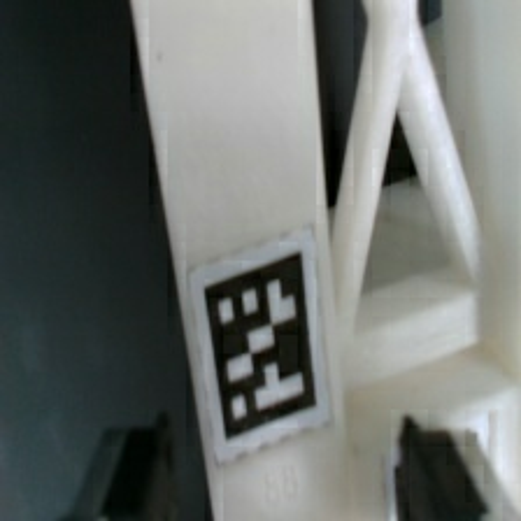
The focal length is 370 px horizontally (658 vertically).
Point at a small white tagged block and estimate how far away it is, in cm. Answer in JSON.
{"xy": [257, 319], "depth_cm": 7.5}
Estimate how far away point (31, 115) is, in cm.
15.6
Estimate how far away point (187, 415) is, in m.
0.19
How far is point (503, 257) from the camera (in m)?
0.09
